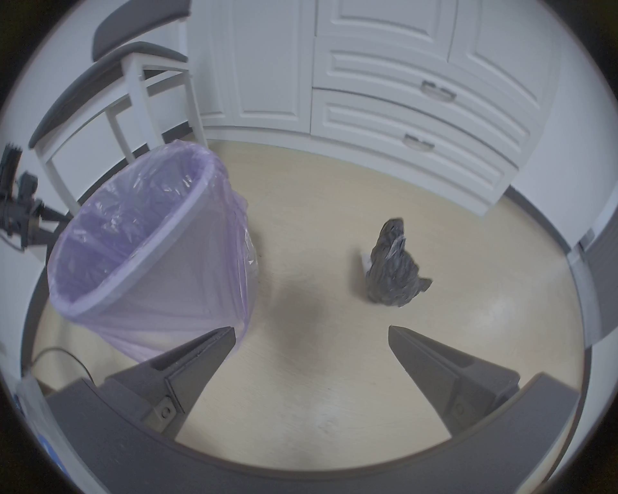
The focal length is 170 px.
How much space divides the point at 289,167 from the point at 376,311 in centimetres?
55.1

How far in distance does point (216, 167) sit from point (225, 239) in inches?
2.63

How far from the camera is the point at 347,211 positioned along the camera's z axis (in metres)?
0.457

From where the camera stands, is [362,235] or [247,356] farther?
[362,235]

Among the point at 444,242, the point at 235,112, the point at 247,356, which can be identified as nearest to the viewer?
the point at 247,356

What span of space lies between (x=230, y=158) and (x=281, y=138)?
0.800ft

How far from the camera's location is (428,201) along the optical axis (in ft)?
1.705

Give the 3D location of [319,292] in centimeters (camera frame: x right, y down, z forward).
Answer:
(2.1, 8.8, 31.8)

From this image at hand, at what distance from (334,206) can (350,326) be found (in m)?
0.318

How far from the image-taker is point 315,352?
0.255 meters

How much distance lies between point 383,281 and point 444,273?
0.959ft

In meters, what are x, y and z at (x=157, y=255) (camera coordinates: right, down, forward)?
(-0.090, 0.005, 0.079)

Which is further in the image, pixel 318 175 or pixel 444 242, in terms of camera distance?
pixel 318 175

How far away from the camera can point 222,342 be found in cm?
7.5

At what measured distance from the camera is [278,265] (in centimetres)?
35.1

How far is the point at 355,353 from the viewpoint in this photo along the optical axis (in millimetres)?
253

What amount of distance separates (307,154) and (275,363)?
0.726 metres

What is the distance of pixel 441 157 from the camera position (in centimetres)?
44.0

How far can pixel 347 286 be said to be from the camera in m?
0.328

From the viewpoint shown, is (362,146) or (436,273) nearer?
(436,273)

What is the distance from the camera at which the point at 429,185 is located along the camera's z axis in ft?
1.787

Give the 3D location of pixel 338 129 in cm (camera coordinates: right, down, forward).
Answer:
(10.9, -43.5, 53.7)

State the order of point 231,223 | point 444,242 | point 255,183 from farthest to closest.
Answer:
point 255,183 > point 444,242 > point 231,223
